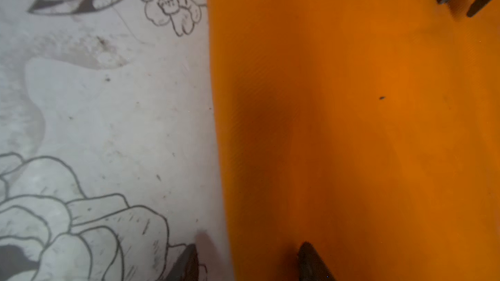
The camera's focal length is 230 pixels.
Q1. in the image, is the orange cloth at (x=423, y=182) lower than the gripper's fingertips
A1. No.

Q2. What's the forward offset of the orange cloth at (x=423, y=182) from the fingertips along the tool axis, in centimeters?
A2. About 4.9 cm.

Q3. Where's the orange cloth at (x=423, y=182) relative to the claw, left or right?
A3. Right.

